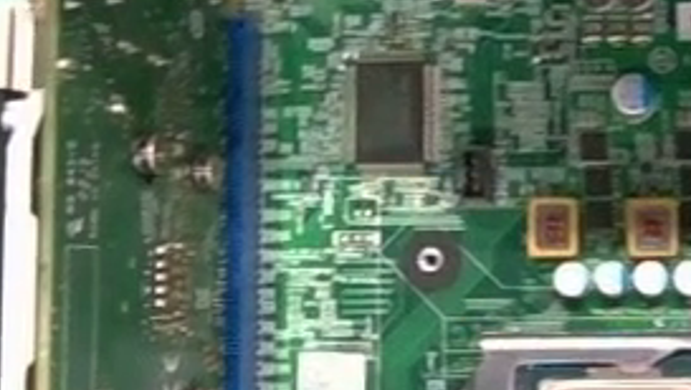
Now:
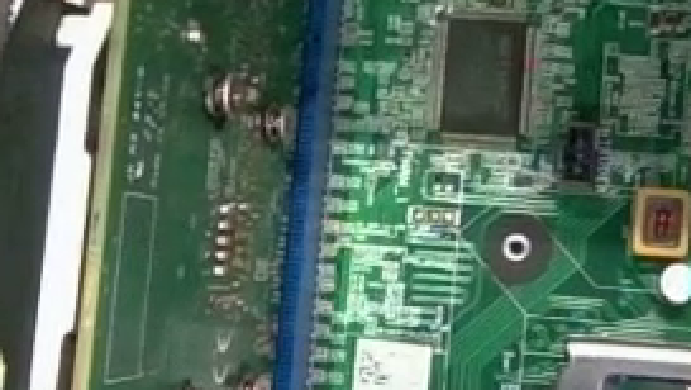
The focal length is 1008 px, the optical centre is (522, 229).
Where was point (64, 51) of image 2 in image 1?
[7, 133]
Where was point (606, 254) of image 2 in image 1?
[509, 259]
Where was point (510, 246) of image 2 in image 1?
[424, 259]
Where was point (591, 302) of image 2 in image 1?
[500, 302]
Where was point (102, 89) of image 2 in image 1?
[40, 162]
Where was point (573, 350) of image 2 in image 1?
[486, 346]
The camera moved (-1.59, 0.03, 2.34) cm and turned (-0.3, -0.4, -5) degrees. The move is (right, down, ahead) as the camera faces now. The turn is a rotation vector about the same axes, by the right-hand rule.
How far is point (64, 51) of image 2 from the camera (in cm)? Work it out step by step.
Match in image 1: (7, 133)
Lens distortion: small
Without the rotation = (7, 133) rotated by (0.3, 0.4, 5) degrees = (26, 84)
Parallax in x = 26 − 64 = -38 px
Pixels from centre = 26 − 522 = -496 px
Depth = (focal length × move right − pixels from centre × move ahead) / parallax = (1008 × (-1.59) − (-496) × 2.34) / (-38) = (-1602.72 − (-1160.64)) / (-38) = -442.08 / (-38) = 11.6 cm
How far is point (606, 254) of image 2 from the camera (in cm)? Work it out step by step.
Match in image 1: (509, 259)
Lens distortion: small
Without the rotation = (509, 259) rotated by (0.3, 0.4, 5) degrees = (514, 253)
Parallax in x = 514 − 606 = -92 px
Pixels from centre = 514 − 522 = -8 px
Depth = (focal length × move right − pixels from centre × move ahead) / parallax = (1008 × (-1.59) − (-8) × 2.34) / (-92) = (-1602.72 − (-18.72)) / (-92) = -1584 / (-92) = 17.2 cm
